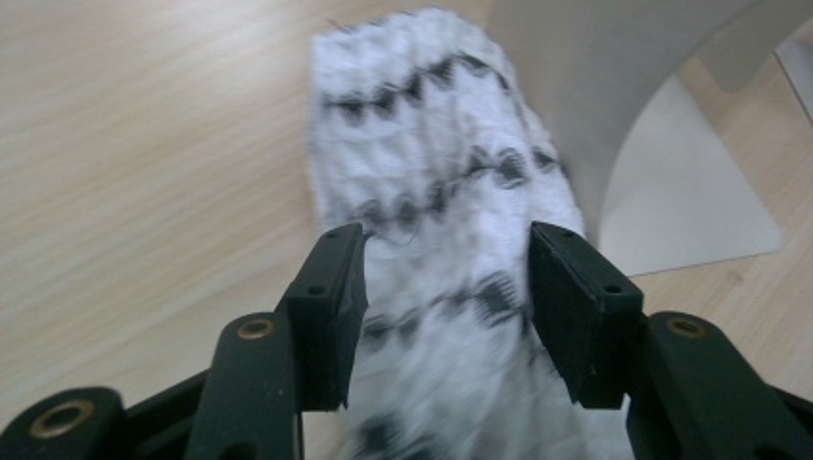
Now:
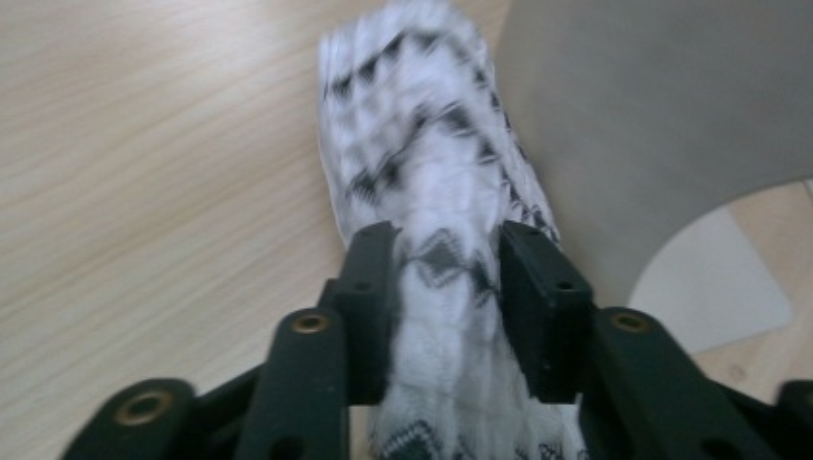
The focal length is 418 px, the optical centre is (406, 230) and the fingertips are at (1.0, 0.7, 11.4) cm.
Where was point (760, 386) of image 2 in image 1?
[757, 290]
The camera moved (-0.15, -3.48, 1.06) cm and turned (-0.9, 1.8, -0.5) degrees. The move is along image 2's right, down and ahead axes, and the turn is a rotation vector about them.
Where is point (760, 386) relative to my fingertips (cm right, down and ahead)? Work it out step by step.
Match in image 1: (757, 290)
Lens distortion: small
Corrected for the turn = (757, 290) rotated by (0.9, -1.8, 0.5) degrees = (734, 285)
Disparity in y = 285 - 386 = -101 px
Pixels from centre = 285 - 230 = 55 px
Depth = (focal length * move down - pixels from centre * move ahead) / disparity = (418 * (-3.48) - 55 * 1.06) / (-101) = (-1454.64 - 58.3) / (-101) = -1512.94 / (-101) = 15.0 cm
Right of the camera = (x - centre x) * depth / focal length = (760 - 406) * 15.0 / 418 = 12.7 cm
Down from the camera = (y - centre y) * depth / focal length = (386 - 230) * 15.0 / 418 = 5.6 cm
Offset = (right, down, depth) - fingertips = (12.7, 5.6, 15.0) - (1.0, 0.7, 11.4) = (11.7, 4.9, 3.6) cm
Between the fingers? no
